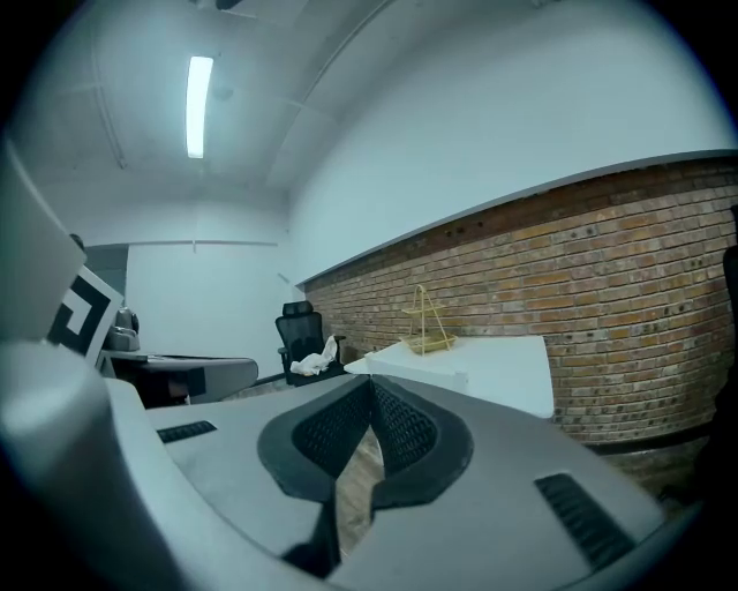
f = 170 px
Tell which is farther away: the table at (495, 363) or the office chair at (299, 328).
=> the office chair
i need the depth for the spot at (272, 309)
No need to be exact.
=> 2.37 metres
Need depth of the spot at (308, 176) from the camera. No need to be exact.
=> 2.03 metres
What is the Euclidean distance between the table at (495, 363) and the spot at (432, 225)? No need to be exact.
=> 0.76 metres
Range to the spot at (326, 314)? No need to be exact.
=> 2.14 metres
